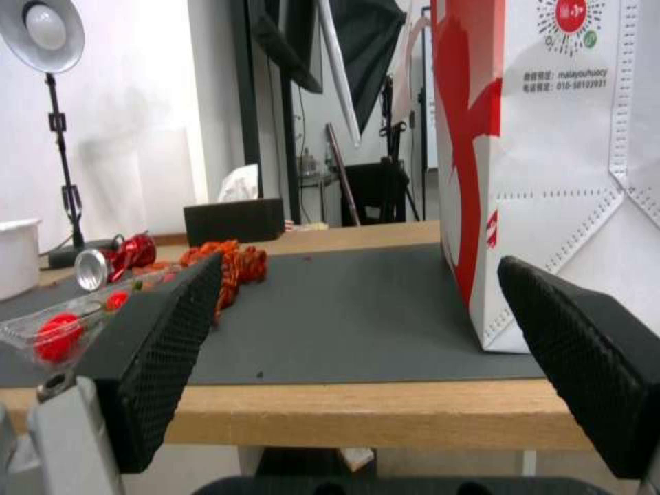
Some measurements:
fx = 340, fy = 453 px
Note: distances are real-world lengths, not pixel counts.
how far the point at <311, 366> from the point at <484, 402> Roughly 134 mm in a straight line.
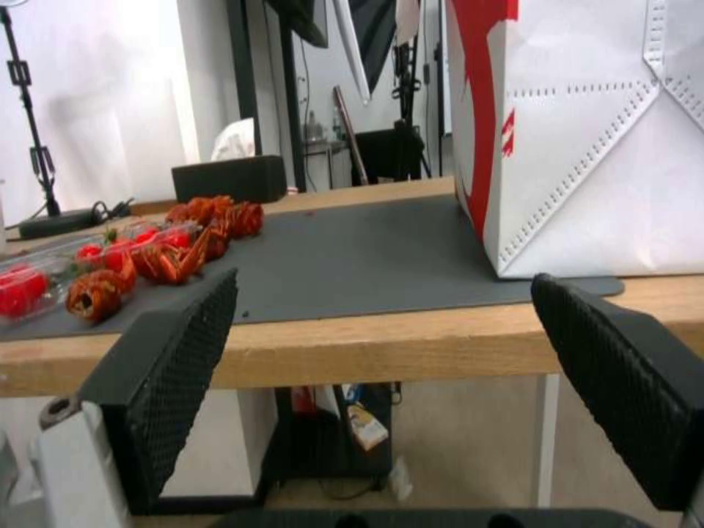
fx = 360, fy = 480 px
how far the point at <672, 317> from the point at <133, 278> Roughly 399 mm in a straight line.
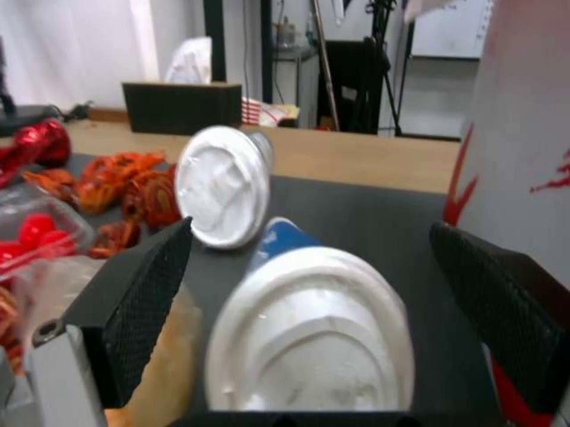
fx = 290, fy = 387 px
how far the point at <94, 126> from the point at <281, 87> Roughly 1181 mm in a straight line.
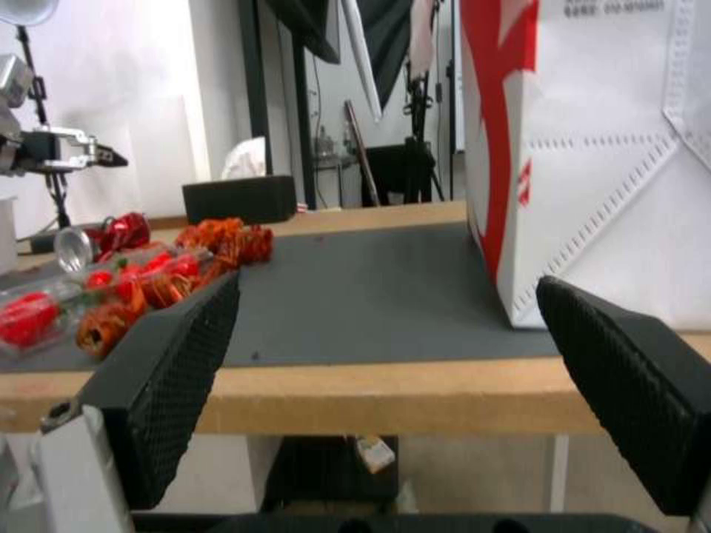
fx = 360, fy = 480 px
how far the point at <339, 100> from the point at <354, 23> Roughly 1554 mm in a straight line.
